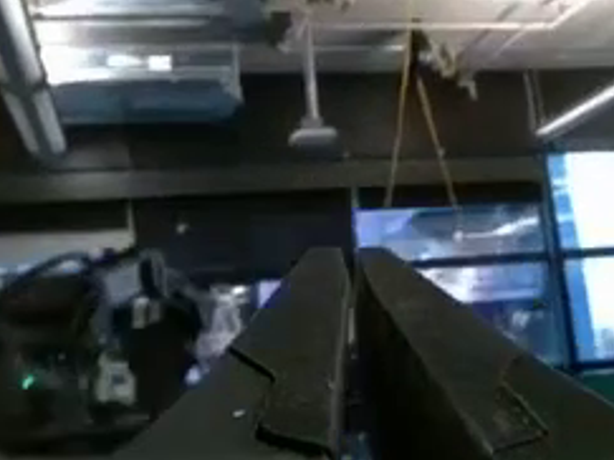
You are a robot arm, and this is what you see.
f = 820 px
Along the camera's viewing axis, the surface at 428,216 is 4.9 metres out.
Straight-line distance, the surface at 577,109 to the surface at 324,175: 1.5 metres.
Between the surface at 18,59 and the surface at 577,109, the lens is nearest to the surface at 18,59.
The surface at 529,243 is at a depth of 4.9 metres.
